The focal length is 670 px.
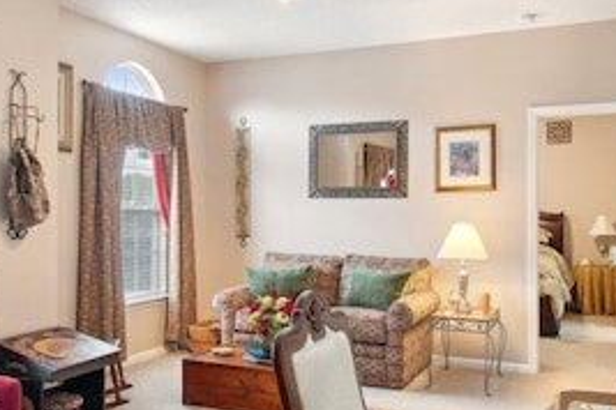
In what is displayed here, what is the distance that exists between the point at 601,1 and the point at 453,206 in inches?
74.2

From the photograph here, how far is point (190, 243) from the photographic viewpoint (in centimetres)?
599

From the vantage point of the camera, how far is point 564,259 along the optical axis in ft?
26.7

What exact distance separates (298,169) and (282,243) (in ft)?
2.33

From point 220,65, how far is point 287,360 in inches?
210

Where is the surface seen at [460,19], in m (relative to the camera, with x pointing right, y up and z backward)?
(1.15, 1.41, -5.14)

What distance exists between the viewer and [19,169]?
11.7 ft

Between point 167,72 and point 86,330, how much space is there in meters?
2.46

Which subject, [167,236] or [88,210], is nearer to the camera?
[88,210]

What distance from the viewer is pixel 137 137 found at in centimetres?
536

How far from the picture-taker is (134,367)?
17.5 feet

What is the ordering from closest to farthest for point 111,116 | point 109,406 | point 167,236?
point 109,406
point 111,116
point 167,236

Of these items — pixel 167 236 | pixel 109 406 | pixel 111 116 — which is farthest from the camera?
pixel 167 236

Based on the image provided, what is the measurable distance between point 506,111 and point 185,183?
282 cm

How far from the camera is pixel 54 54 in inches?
154

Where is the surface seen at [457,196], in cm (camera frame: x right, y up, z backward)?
(124, 6, -563)

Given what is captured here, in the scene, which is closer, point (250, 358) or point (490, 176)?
point (250, 358)

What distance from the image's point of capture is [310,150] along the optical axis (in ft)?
20.1

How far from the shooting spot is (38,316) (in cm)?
379

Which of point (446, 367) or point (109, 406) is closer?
point (109, 406)

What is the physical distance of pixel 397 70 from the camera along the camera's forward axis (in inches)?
230

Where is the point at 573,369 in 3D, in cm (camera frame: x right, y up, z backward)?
(214, -134, -548)

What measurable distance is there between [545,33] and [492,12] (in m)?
0.65
